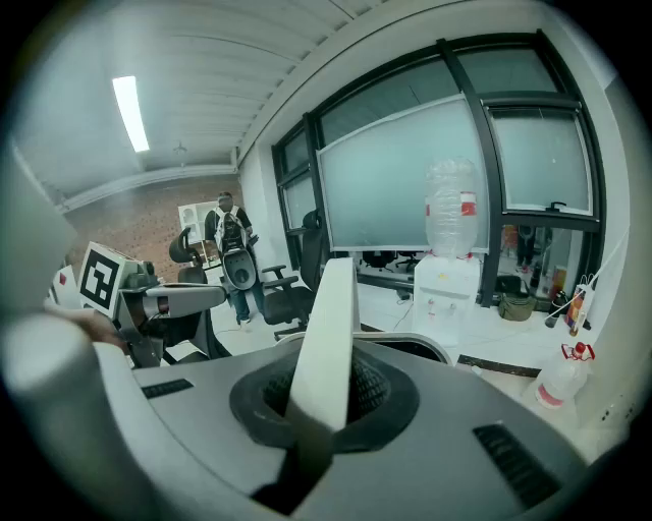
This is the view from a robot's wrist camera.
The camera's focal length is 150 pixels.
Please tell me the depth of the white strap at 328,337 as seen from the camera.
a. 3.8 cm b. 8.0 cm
b
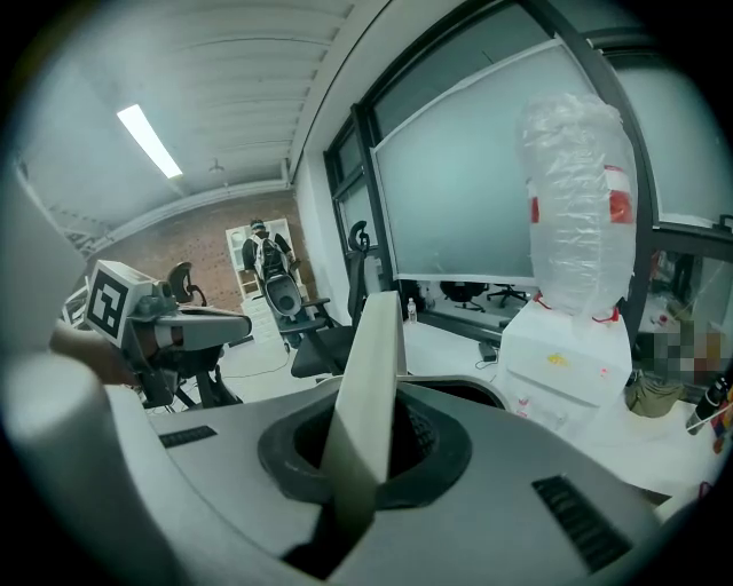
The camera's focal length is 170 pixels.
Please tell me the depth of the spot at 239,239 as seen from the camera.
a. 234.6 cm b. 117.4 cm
a
